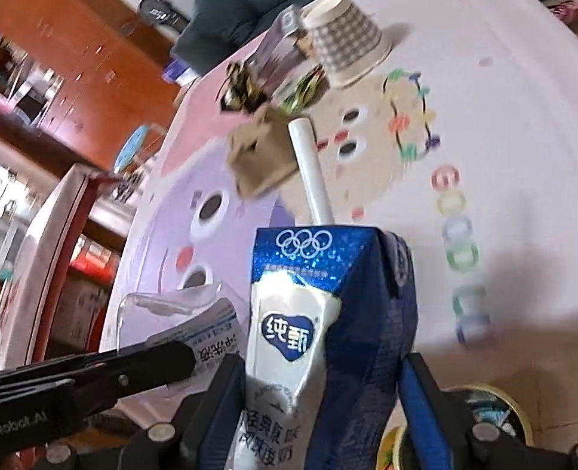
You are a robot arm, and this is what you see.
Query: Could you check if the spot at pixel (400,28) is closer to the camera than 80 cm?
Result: yes
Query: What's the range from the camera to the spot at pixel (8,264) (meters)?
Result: Somewhere near 1.38 m.
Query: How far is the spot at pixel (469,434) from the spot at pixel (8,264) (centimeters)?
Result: About 192 cm, straight-line.
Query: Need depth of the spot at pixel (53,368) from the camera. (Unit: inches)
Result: It's about 6 in away.
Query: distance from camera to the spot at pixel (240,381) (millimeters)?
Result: It's about 104 mm away.
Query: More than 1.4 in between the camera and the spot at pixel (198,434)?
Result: yes
